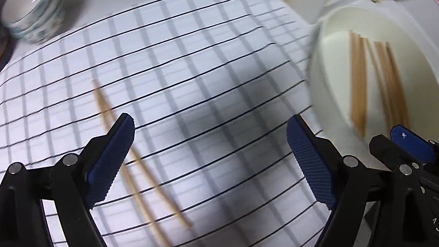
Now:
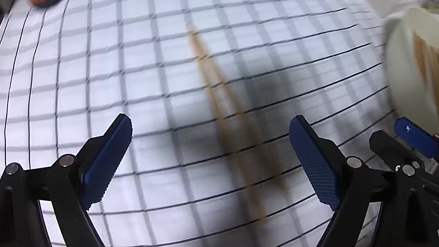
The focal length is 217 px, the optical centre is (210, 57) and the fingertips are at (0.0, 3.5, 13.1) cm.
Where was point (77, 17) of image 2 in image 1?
[14, 82]
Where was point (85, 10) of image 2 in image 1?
[18, 75]
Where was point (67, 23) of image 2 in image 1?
[8, 89]
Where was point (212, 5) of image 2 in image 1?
[115, 56]
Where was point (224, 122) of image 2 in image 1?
[126, 167]
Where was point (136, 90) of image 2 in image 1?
[59, 145]
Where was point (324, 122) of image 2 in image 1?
[227, 158]
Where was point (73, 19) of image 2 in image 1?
[12, 85]
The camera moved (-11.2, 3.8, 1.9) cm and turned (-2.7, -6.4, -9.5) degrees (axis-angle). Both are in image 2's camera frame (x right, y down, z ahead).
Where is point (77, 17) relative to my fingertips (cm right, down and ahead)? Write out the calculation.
Match in image 1: (14, 82)
Lens distortion: too large to triangulate
Depth: about 27.3 cm
Right of the camera: about -19.7 cm
Down from the camera: about -5.9 cm
From the fingertips = (right, down, depth) - fingertips = (-19.7, -5.9, 27.3) - (0.0, 3.5, 13.1) = (-19.7, -9.4, 14.2) cm
If I closed now, would that point be between the fingertips? no
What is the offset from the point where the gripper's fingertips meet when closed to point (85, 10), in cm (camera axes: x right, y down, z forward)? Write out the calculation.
Match in image 1: (18, 75)
Lens distortion: too large to triangulate
Depth: about 28.0 cm
Right of the camera: about -18.6 cm
Down from the camera: about -7.0 cm
From the fingertips = (right, down, depth) - fingertips = (-18.6, -7.0, 28.0) - (0.0, 3.5, 13.1) = (-18.6, -10.5, 14.9) cm
If I closed now, would that point be between the fingertips? no
